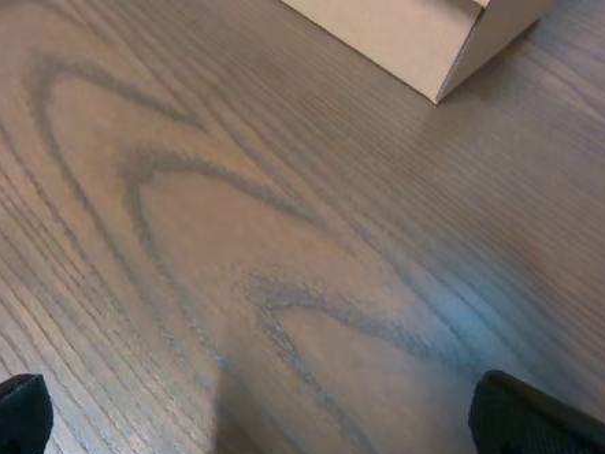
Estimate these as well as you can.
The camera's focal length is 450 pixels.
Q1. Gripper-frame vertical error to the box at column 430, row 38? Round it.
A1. Up: 7 cm.

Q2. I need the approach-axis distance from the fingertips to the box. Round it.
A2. Approximately 18 cm.

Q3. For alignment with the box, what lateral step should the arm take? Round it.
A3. Right: 9 cm.

